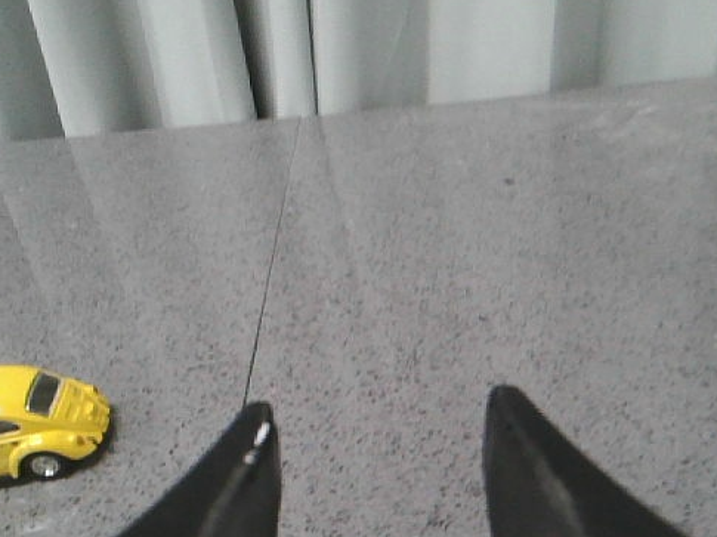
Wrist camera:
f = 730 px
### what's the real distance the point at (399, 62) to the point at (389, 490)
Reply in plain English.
As the crow flies, the point at (399, 62) to the point at (389, 490) is 19.9 inches.

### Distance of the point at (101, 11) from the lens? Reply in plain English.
Seen from the camera, the point at (101, 11) lies at a depth of 26.7 inches.

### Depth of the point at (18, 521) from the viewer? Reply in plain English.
From where the picture was taken, the point at (18, 521) is about 12.2 inches away.

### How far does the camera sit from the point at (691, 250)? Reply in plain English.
The camera sees the point at (691, 250) at a depth of 17.0 inches.

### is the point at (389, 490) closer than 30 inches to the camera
Yes.

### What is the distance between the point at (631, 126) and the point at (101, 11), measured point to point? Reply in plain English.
Taking depth into account, the point at (631, 126) and the point at (101, 11) are 19.2 inches apart.

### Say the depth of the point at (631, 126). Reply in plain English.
The depth of the point at (631, 126) is 23.7 inches.

